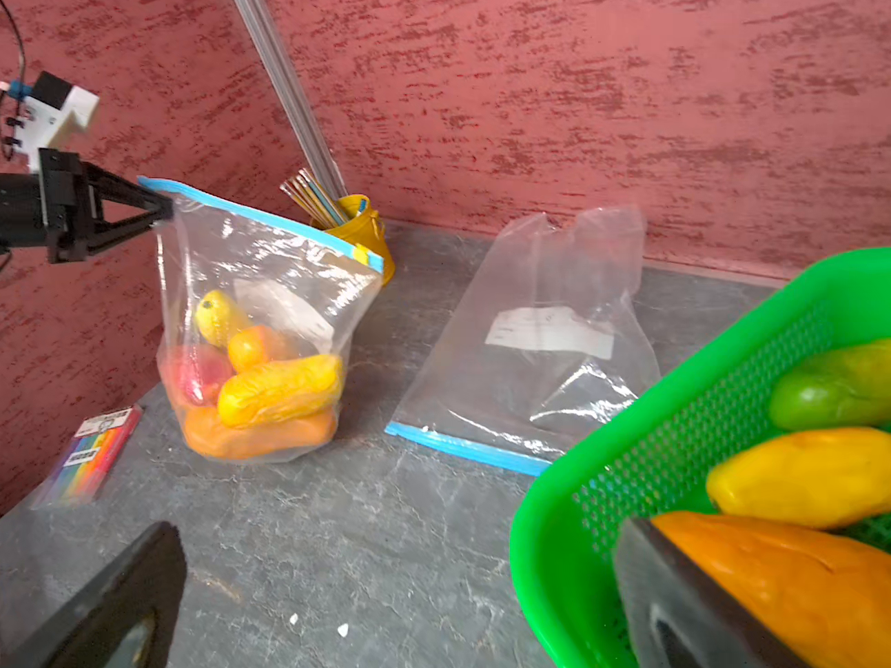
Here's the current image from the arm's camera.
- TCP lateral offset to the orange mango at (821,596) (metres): right by 0.213
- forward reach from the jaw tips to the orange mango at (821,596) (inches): 3.3
